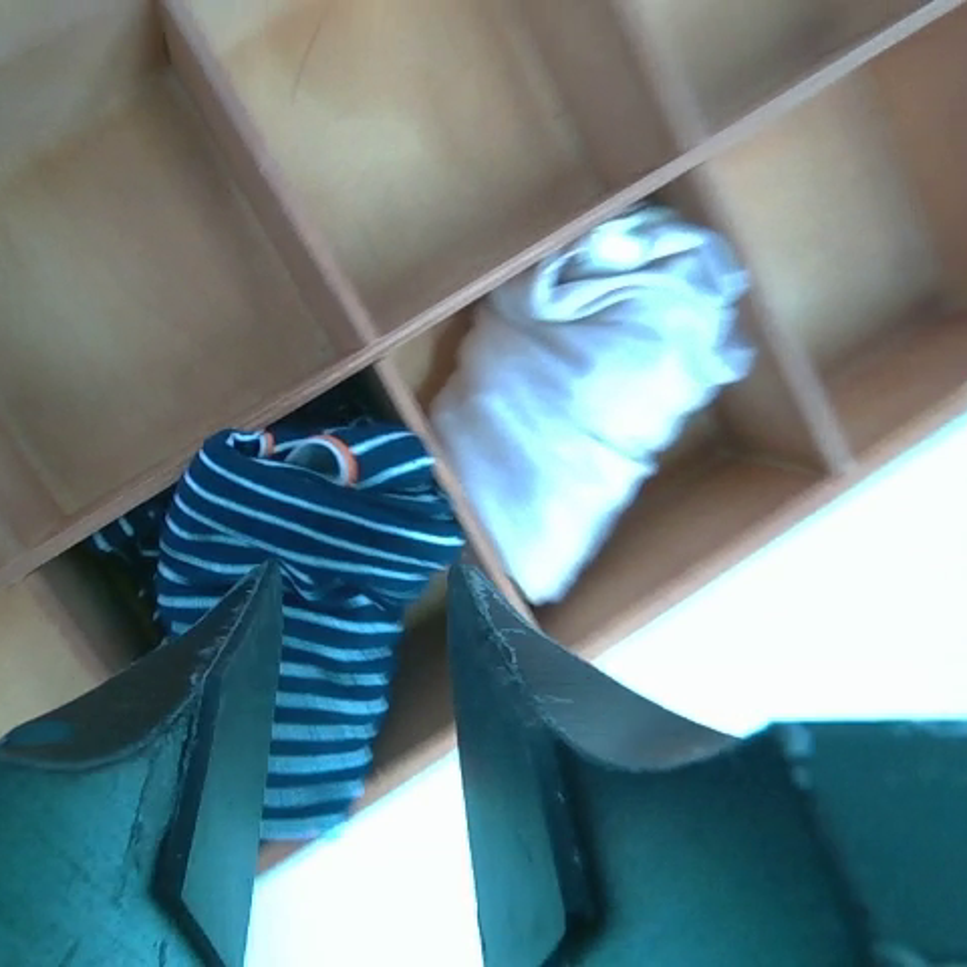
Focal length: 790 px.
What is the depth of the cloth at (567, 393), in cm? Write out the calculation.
Physical size ≈ 9.2 cm
Endpoints: (476, 506), (701, 230)
Size in pixels = √((701 − 476)² + (506 − 230)²) = 356 px
Depth = focal length × physical size ÷ size in pixels = 790 × 9.2 ÷ 356 = 20.4 cm
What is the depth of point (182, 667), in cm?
9.5
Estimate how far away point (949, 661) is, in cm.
26.1
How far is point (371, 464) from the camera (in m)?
0.181
